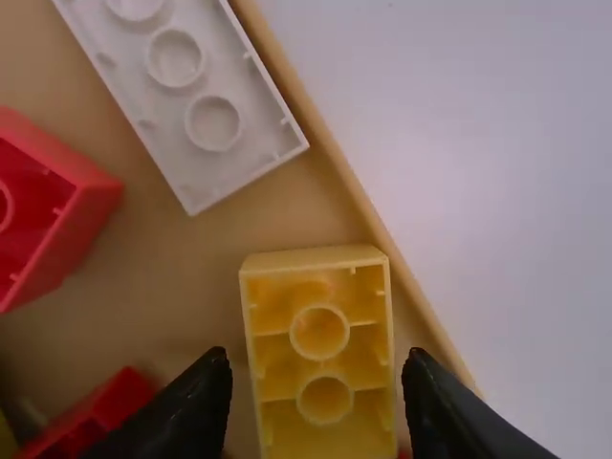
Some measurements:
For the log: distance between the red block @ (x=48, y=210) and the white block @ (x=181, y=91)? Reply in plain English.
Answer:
Estimated: 38 mm.
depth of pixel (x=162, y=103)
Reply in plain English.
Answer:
Looks like 84 mm.
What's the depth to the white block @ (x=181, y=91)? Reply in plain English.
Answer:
Looks like 84 mm.
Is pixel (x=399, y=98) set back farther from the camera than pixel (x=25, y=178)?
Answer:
yep
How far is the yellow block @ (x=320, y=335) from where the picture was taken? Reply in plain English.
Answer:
Depth: 83 mm.
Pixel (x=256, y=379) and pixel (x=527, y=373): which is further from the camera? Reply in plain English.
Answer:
pixel (x=527, y=373)
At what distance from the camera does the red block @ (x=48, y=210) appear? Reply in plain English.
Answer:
Estimated at 78 mm.
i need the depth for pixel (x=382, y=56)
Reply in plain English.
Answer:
Looks like 99 mm.
